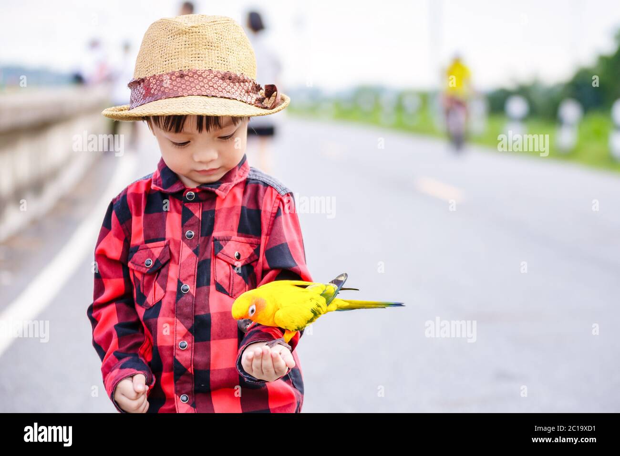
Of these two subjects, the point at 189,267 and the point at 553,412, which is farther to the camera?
the point at 553,412

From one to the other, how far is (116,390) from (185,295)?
0.29 metres

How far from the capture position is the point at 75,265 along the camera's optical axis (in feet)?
23.8

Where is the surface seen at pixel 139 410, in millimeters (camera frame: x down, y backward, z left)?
(459, -2125, 428)

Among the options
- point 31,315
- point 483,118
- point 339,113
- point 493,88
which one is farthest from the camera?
point 339,113

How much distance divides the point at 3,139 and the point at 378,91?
135 ft

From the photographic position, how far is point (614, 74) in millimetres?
27828

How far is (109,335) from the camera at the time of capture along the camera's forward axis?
2.20 meters

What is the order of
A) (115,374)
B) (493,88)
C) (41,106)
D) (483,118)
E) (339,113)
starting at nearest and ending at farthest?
(115,374) < (41,106) < (483,118) < (493,88) < (339,113)

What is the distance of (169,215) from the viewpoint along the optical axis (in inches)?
87.4

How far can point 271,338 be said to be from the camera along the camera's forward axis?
203 cm

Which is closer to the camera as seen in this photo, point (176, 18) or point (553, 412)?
point (176, 18)

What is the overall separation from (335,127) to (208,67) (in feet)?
103

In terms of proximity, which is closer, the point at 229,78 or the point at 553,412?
the point at 229,78

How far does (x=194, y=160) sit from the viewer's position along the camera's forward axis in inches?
83.2

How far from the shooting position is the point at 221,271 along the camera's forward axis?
2.16 metres

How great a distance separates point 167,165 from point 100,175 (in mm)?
11498

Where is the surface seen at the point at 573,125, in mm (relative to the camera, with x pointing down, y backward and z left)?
(-2379, -19578, -6087)

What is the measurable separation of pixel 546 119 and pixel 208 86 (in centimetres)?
2941

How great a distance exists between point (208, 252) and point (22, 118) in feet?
24.2

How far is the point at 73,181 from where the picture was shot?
12.2 m

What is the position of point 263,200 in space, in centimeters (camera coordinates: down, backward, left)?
(-7, -221, 12)

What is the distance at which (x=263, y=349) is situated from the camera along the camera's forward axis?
6.48ft
